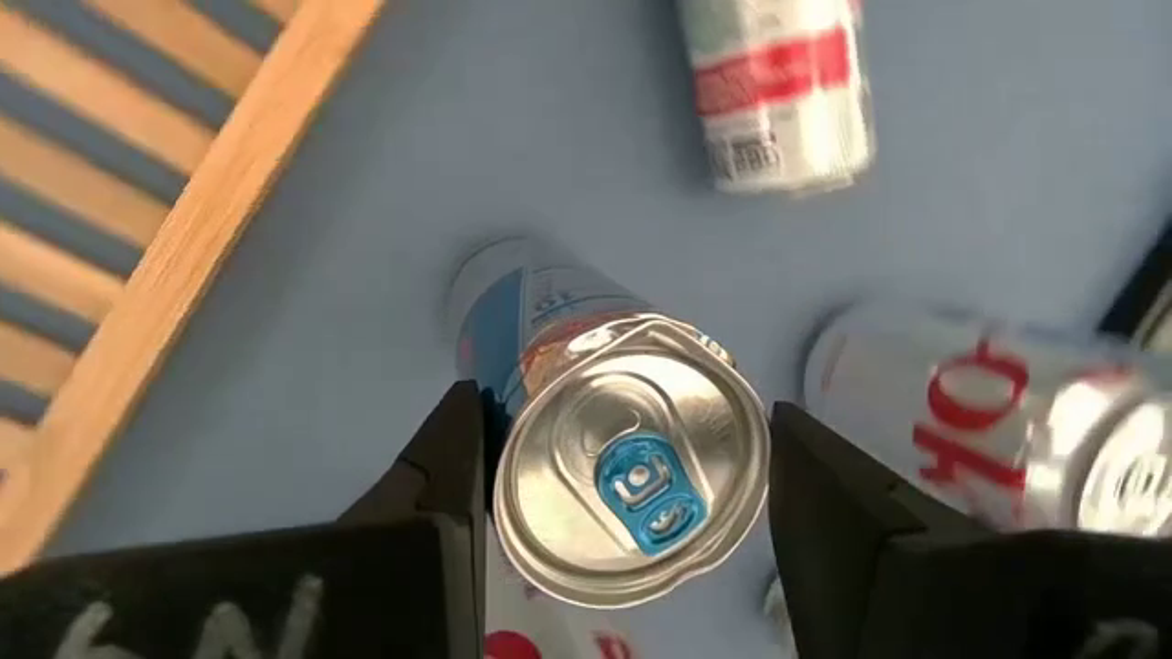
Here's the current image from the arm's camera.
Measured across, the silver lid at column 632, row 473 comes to 5 centimetres.
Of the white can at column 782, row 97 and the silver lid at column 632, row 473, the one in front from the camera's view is the silver lid.
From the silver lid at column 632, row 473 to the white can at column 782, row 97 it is 14 centimetres.
